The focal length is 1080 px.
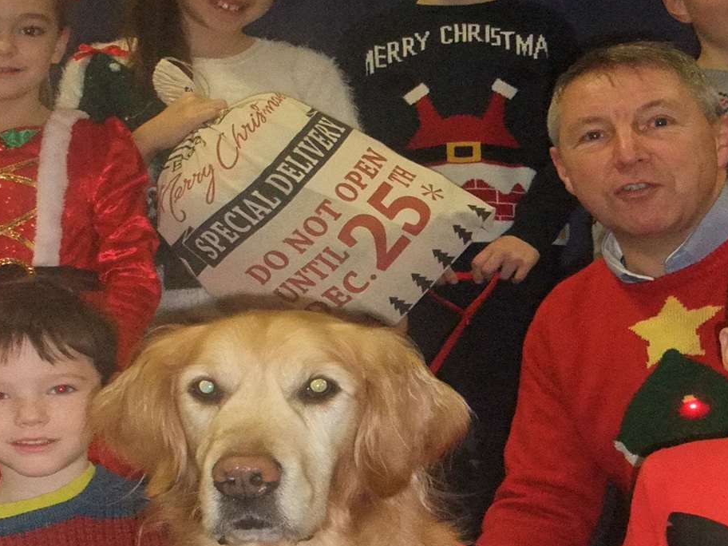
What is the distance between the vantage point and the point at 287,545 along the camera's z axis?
1.52 m

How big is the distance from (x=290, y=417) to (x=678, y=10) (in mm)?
1880

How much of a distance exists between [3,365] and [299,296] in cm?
74

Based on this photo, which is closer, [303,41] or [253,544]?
[253,544]

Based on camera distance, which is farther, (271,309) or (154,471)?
(271,309)

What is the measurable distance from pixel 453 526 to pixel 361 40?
156 cm

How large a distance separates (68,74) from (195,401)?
1467mm

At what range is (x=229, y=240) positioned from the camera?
2.30 meters

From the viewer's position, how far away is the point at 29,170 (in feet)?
7.27

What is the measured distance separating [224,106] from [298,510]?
4.38 feet

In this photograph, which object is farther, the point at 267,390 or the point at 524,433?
the point at 524,433

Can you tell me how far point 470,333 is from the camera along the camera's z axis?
2.71 m

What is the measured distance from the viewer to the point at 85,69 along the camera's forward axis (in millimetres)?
2735

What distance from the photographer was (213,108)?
2.50 m

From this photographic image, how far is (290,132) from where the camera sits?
7.56ft

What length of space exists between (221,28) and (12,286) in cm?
115

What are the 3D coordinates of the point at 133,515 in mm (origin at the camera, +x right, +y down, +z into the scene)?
(-380, 400, 1765)

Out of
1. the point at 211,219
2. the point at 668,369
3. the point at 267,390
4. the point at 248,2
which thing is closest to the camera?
the point at 267,390

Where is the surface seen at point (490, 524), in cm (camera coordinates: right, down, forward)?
(24, 47, 200)

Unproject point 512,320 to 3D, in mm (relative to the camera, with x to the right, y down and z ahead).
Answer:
(371, 119, 2704)

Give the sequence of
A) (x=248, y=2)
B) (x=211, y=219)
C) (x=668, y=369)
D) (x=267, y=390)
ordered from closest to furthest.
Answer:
1. (x=267, y=390)
2. (x=668, y=369)
3. (x=211, y=219)
4. (x=248, y=2)

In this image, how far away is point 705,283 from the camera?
1.93 m

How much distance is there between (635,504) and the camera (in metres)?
1.53
